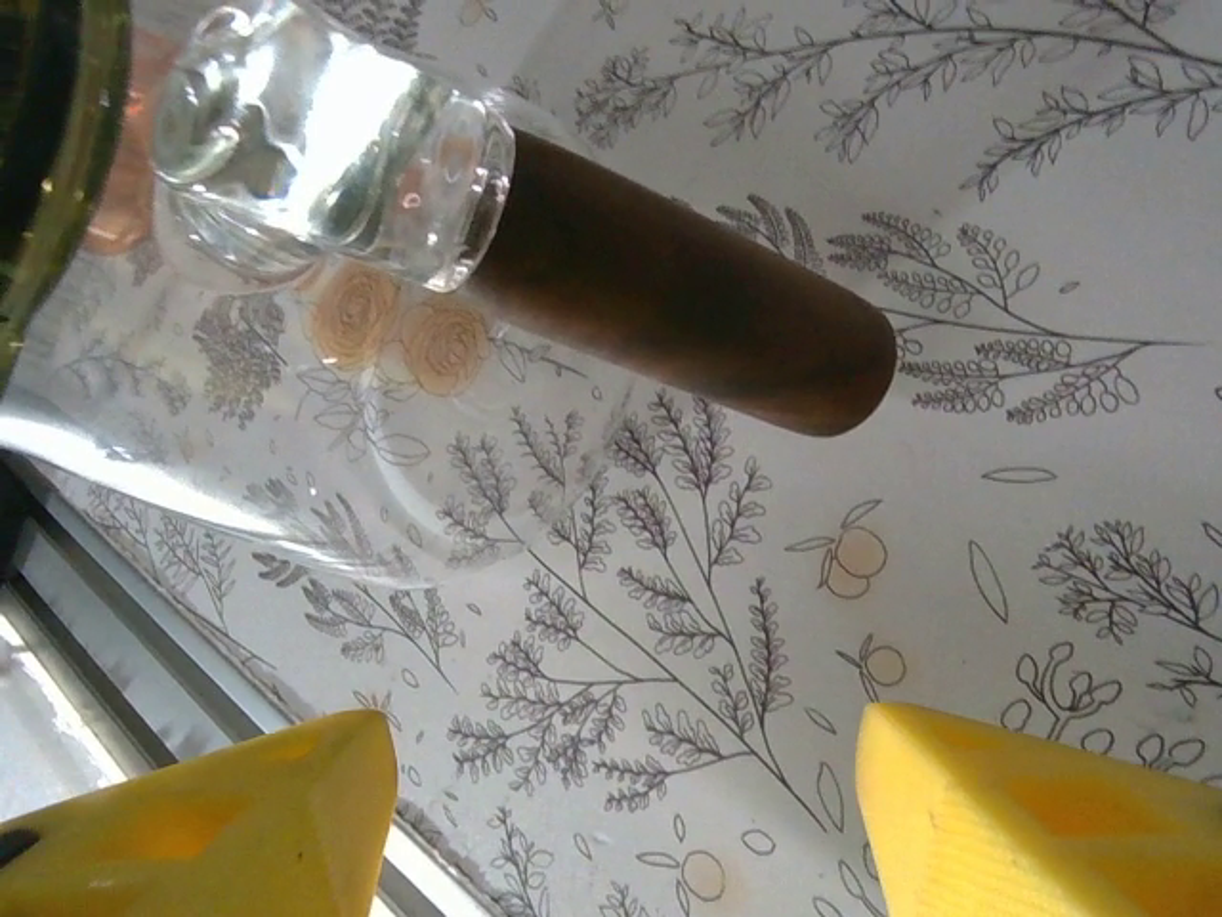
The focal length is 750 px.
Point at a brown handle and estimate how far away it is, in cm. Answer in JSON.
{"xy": [600, 266], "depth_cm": 8.0}
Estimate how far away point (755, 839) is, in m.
0.140
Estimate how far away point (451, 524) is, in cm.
19.0
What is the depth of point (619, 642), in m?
0.160
